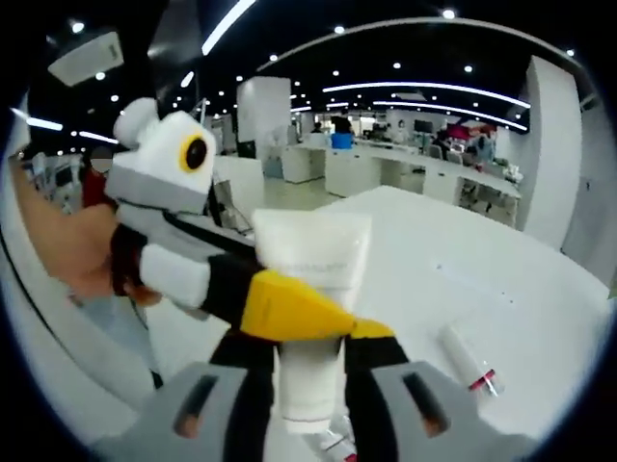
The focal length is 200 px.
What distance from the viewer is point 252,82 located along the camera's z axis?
11.436ft

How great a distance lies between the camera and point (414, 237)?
0.551 metres

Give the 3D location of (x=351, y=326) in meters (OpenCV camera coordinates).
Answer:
(0.017, 0.041, 0.077)

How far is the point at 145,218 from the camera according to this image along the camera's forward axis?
0.079m

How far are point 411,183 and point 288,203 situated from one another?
9.419 ft

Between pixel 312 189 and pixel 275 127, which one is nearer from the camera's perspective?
pixel 312 189

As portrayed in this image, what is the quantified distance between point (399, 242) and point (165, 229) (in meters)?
0.556

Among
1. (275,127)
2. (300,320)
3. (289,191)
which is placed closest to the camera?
(300,320)

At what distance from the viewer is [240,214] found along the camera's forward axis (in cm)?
198.1

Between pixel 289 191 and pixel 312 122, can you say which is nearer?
pixel 289 191

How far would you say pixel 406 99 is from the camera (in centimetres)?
474.9

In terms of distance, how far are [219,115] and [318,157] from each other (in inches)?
126.40

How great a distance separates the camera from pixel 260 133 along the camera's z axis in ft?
13.261

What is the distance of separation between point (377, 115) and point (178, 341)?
649.9 cm

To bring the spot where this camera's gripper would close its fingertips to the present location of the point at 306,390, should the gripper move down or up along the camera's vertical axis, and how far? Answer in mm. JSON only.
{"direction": "down", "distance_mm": 44}

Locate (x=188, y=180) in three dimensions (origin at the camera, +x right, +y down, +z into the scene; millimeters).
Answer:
(-81, -32, 115)

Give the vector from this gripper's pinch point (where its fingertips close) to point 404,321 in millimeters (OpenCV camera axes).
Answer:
(152, 106, 168)

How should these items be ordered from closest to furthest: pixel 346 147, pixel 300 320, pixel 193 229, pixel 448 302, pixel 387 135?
pixel 300 320, pixel 193 229, pixel 448 302, pixel 346 147, pixel 387 135

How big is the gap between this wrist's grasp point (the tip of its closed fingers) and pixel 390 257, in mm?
390

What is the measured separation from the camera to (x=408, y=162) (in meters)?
2.049

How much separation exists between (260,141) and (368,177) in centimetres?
275.3

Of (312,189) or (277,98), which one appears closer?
(312,189)

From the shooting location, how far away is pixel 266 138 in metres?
4.166

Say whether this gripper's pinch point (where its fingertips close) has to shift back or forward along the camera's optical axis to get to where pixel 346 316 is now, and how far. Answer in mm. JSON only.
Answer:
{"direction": "back", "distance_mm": 51}

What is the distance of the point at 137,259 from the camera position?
64mm

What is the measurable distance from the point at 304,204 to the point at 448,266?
244.5 cm

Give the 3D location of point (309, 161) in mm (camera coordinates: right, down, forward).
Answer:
(2, -1302, 3738)
